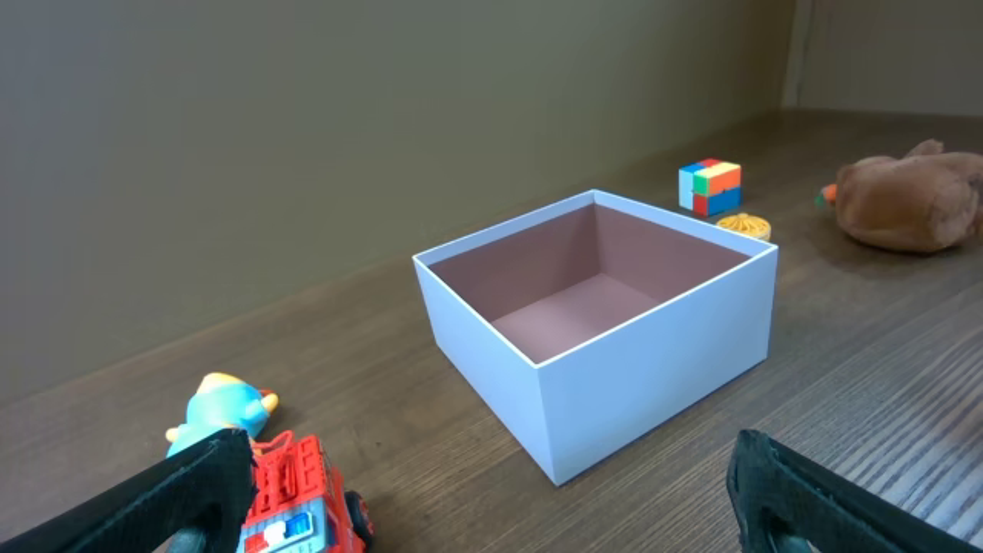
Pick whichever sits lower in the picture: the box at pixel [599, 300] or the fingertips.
The fingertips are lower in the picture.

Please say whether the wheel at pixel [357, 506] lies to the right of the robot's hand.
No.

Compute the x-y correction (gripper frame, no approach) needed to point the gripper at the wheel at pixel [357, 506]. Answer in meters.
Move the gripper 0.075 meters to the left and 0.163 meters down.

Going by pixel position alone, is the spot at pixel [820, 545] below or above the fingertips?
In the image, the spot at pixel [820, 545] is below the fingertips.

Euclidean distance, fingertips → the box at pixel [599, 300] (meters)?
About 0.384 meters from the box at pixel [599, 300].

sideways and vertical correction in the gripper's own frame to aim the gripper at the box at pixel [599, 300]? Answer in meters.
The in-plane displacement from the gripper axis to the box at pixel [599, 300] amounts to 0.099 meters to the right and 0.151 meters down.

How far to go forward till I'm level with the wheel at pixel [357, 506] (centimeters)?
12.1 centimeters in the pointing direction.

